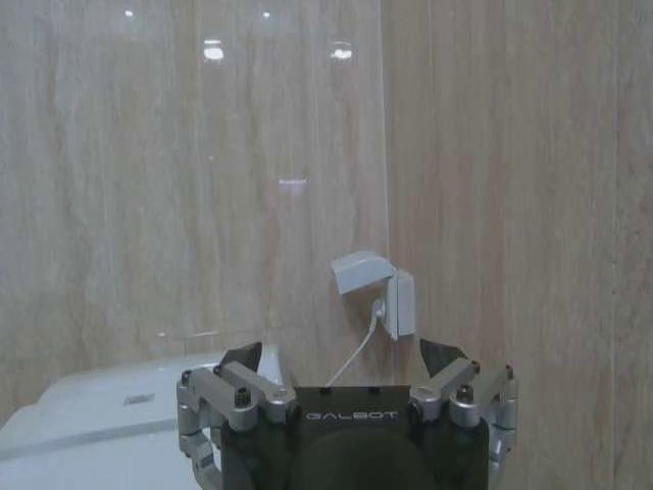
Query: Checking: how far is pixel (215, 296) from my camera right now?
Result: approx. 73.8 cm
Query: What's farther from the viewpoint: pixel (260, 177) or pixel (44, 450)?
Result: pixel (260, 177)
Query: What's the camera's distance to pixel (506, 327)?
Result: approx. 39.7 cm
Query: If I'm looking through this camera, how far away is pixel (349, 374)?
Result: approx. 77.5 cm
